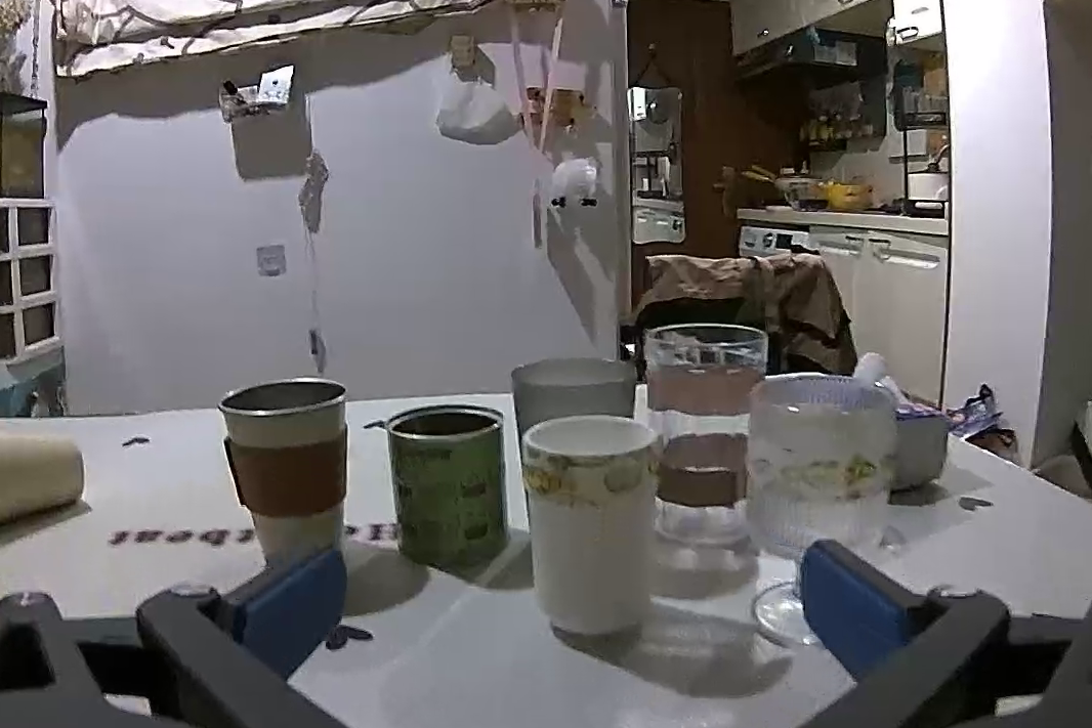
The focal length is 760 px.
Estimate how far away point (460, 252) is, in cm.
139.1
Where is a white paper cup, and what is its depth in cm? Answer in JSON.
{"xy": [589, 470], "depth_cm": 33.5}
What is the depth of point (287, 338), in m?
1.36
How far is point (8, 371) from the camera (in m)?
1.05
